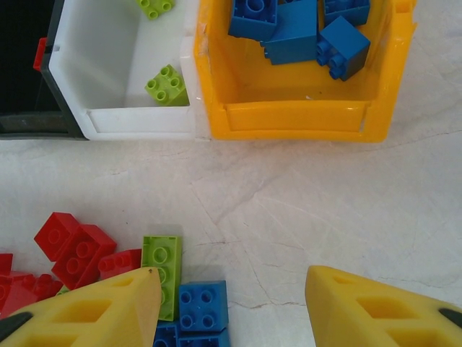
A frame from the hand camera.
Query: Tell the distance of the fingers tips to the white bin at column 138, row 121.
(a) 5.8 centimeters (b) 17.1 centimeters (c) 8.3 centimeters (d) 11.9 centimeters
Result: (b) 17.1 centimeters
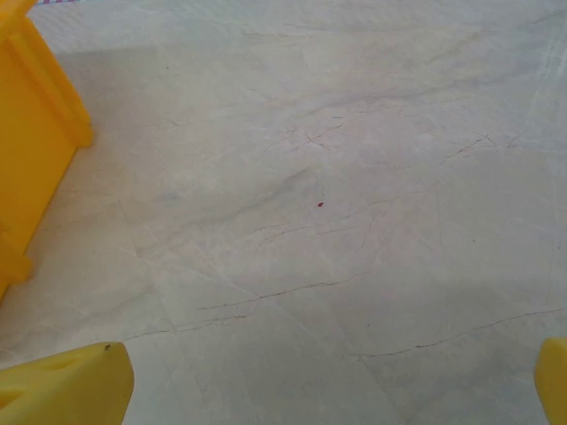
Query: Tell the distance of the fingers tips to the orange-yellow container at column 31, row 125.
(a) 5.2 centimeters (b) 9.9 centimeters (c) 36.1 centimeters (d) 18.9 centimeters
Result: (d) 18.9 centimeters
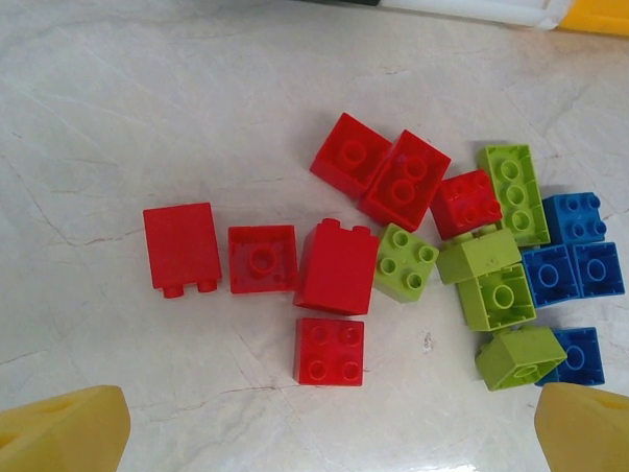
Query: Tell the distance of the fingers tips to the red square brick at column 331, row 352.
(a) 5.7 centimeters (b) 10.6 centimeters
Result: (b) 10.6 centimeters
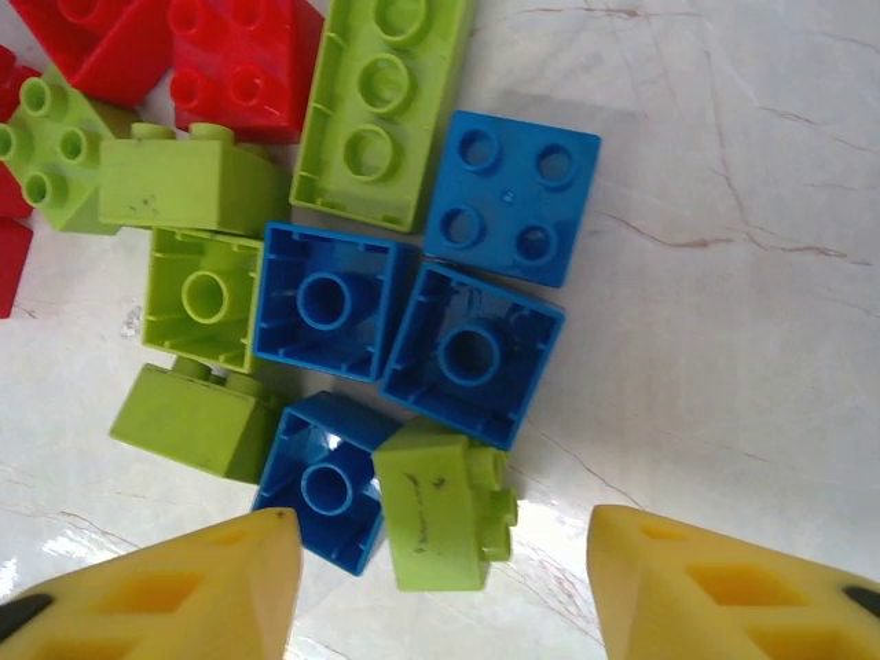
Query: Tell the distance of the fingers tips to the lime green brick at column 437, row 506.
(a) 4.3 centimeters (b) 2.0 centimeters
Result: (b) 2.0 centimeters
